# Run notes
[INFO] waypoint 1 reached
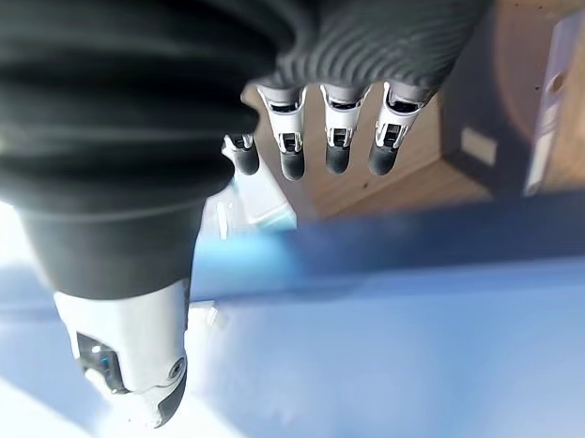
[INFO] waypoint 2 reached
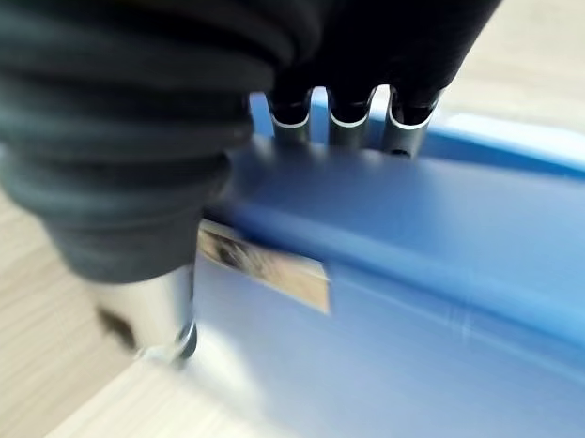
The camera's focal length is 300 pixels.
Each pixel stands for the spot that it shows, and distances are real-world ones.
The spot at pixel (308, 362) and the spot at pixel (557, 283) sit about 3 inches from each other.
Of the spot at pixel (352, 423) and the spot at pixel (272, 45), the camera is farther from the spot at pixel (352, 423).
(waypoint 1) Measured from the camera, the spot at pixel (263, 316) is 5 inches away.
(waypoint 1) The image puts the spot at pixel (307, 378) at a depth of 4 inches.
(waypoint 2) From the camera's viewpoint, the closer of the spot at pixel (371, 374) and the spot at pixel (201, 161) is the spot at pixel (201, 161).
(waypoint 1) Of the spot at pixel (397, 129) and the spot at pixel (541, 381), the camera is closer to the spot at pixel (541, 381).
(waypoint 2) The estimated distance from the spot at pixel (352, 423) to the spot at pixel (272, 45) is 6 inches.
